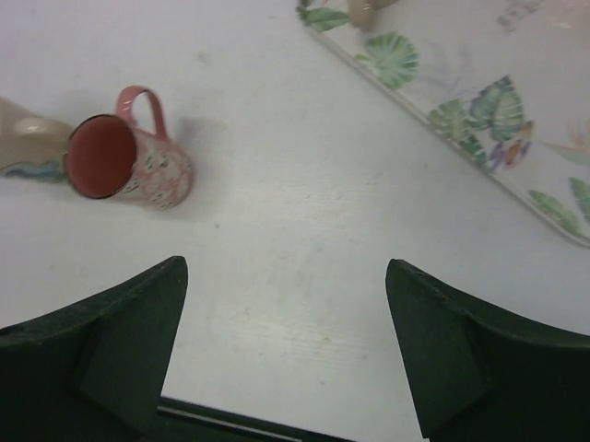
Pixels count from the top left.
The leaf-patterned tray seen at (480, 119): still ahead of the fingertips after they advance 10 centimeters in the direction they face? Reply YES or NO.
YES.
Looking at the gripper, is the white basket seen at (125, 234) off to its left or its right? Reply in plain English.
I can't tell, because I don't see any white basket.
